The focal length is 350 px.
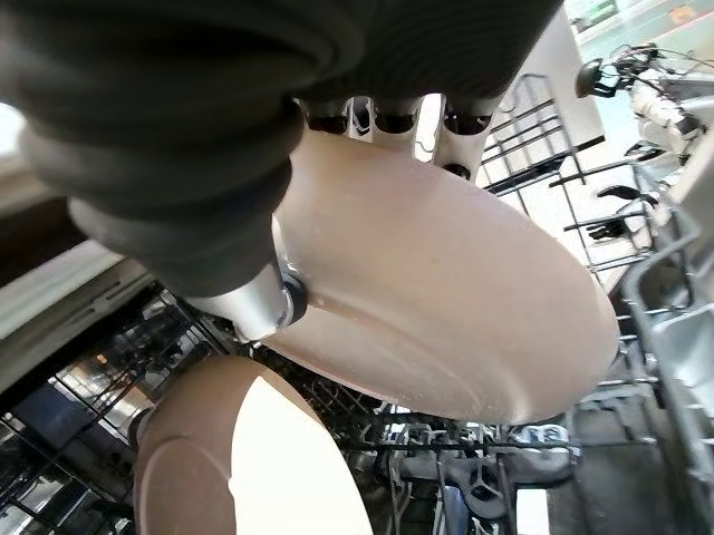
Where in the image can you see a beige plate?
[446, 290]

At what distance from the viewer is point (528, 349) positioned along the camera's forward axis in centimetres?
10.1

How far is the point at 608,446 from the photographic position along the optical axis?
21.1cm

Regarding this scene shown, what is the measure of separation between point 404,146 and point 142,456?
247mm

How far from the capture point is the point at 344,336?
0.153 m

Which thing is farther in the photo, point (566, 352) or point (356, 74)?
point (566, 352)

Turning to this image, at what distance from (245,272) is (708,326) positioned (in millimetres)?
268

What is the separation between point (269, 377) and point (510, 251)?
0.457ft

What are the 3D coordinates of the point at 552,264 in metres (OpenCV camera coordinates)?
(0.059, -0.006, 0.099)

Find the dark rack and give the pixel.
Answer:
[629, 280]

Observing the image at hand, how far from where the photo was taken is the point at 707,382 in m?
0.199

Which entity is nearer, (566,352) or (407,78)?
(407,78)

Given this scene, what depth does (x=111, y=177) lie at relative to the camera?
0.048 meters

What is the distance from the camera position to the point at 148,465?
225 mm

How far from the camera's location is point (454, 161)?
0.419 feet

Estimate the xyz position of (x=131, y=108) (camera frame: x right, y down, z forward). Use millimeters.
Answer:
(-25, -21, 42)

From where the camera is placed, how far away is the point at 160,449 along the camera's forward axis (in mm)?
215

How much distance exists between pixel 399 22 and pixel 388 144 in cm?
6.7
